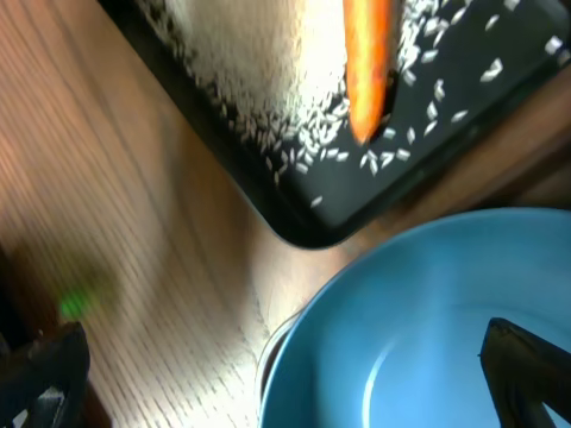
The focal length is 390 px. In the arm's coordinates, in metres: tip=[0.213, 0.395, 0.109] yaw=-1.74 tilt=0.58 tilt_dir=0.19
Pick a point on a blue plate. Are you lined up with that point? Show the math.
Blue plate: at (560, 271)
Going straight down, the gripper lands at: (323, 312)
Error right in the image ≈ 0.098 m
Error up in the image ≈ 0.018 m
Image right, in the arm's axes = (cos(yaw), sin(yaw)) = (cos(-1.74), sin(-1.74)) = (-0.168, -0.986)
Image up, in the arm's axes = (-sin(yaw), cos(yaw)) = (0.986, -0.168)
Move = error right · image right + error up · image up = 0.098 · (-0.168, -0.986) + 0.018 · (0.986, -0.168) = (0.001, -0.100) m
New position = tip + move = (0.213, 0.395) + (0.001, -0.100) = (0.214, 0.295) m
Distance to move = √(0.001² + (-0.100)²) = 0.100 m
Lined up (within 0.02 m)? 0.100 ≥ 0.02, so no
